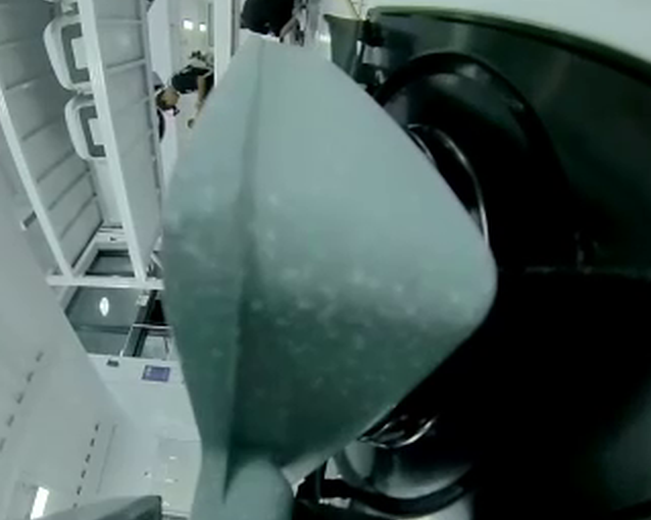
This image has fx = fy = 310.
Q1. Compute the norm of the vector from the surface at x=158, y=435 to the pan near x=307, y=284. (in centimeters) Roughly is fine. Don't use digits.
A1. four hundred seventy-eight centimetres

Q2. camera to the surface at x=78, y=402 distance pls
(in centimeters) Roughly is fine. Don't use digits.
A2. two hundred sixty-two centimetres

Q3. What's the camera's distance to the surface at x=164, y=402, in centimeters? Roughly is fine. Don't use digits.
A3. three hundred eighty-five centimetres

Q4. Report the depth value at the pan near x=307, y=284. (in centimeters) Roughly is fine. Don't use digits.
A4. six centimetres

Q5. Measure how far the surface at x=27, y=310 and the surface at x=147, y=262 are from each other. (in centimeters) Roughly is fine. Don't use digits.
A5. one hundred seventy-five centimetres

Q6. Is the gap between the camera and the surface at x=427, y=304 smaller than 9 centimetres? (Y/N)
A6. Y

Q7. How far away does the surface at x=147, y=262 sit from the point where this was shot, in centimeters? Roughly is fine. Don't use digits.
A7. one hundred forty-one centimetres

